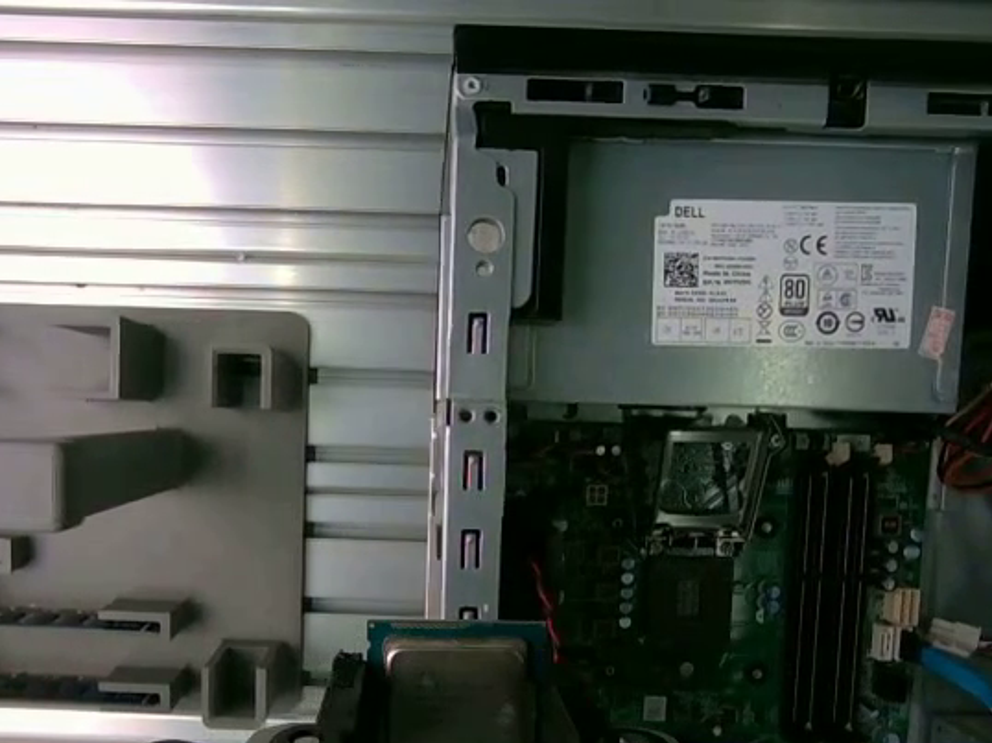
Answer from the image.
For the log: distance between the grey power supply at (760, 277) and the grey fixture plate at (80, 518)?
23.3 cm.
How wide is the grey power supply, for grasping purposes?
7.6 cm.
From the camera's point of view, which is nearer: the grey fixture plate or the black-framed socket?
The grey fixture plate.
